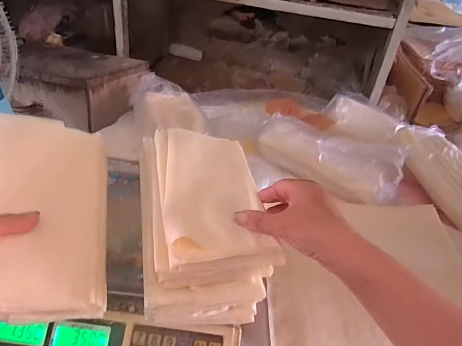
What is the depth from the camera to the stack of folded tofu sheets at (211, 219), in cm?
44.9
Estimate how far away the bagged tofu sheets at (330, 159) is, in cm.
72.9
